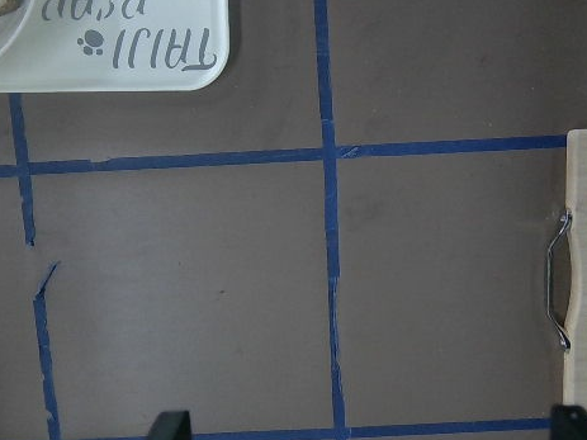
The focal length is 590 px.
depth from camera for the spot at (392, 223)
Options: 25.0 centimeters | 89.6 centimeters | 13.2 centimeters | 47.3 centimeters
47.3 centimeters
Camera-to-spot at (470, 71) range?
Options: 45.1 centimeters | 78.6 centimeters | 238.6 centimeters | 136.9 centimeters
45.1 centimeters
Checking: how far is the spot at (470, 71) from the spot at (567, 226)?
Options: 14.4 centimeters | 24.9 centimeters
14.4 centimeters
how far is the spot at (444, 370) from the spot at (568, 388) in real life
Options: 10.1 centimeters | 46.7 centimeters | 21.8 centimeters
10.1 centimeters
